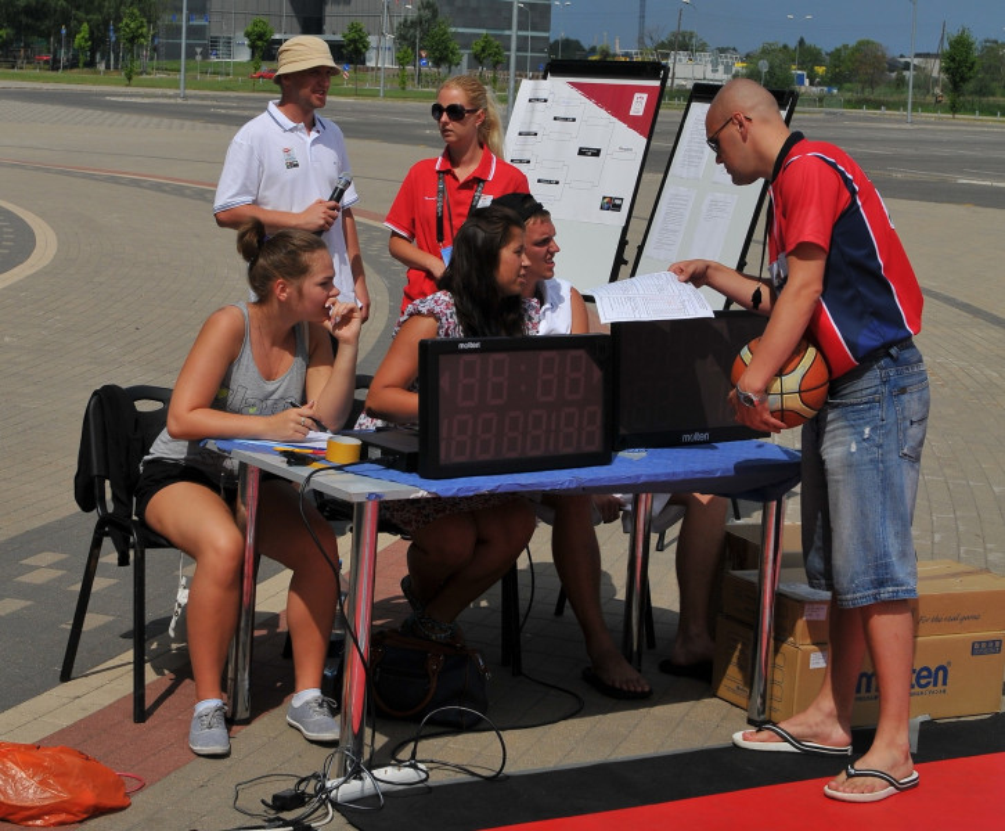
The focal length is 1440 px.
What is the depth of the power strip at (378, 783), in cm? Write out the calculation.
Endpoints: (329, 792), (427, 771)
Actual size: about 28.6 cm
Apparent size = sqrt((427 - 329)^2 + (792 - 771)^2) = 100 px
Distance from the camera = focal length * actual size / apparent size = 1440 * 28.6 / 100 = 411.8 cm
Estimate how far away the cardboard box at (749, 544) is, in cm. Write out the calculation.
Endpoints: (722, 547), (801, 543)
Actual size: about 28.0 cm
Apparent size = sqrt((801 - 722)^2 + (547 - 543)^2) = 79 px
Distance from the camera = focal length * actual size / apparent size = 1440 * 28.0 / 79 = 510.4 cm
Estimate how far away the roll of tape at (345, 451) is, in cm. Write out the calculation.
Endpoints: (325, 449), (361, 449)
Actual size: about 10.2 cm
Apparent size = 361 - 325 = 36 px
Distance from the camera = focal length * actual size / apparent size = 1440 * 10.2 / 36 = 408.0 cm
